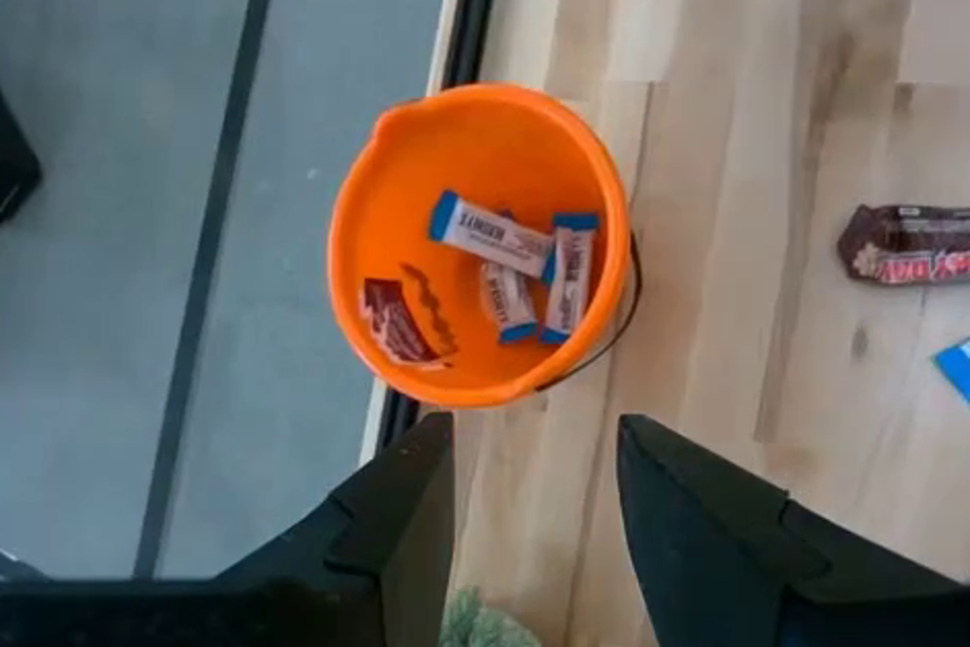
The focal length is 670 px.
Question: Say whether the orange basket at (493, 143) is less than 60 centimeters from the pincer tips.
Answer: Yes.

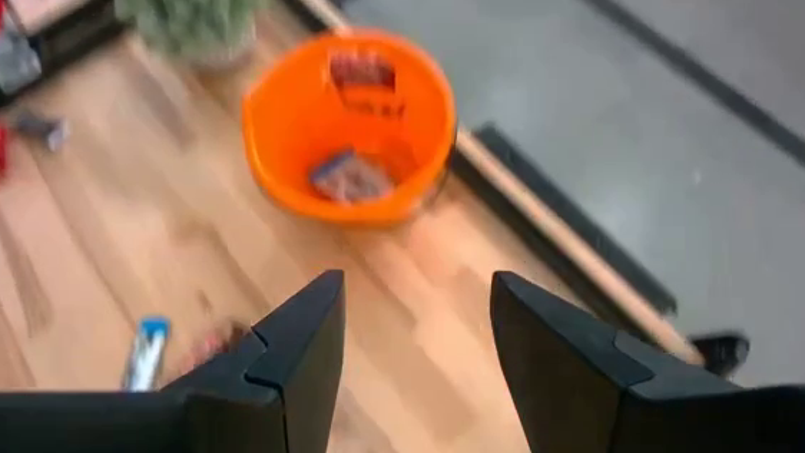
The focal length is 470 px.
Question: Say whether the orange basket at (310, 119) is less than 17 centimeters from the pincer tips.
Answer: No.

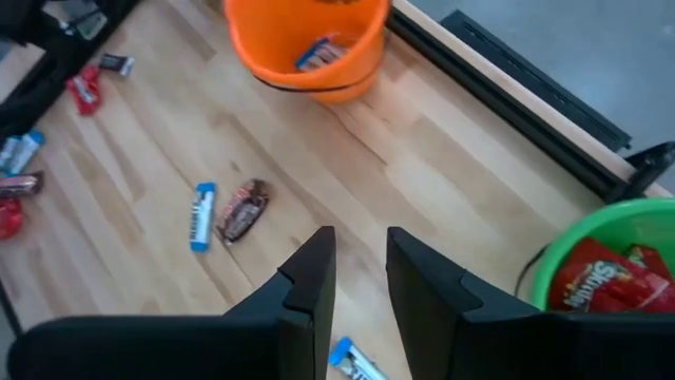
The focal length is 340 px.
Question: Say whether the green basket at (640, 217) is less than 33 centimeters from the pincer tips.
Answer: Yes.

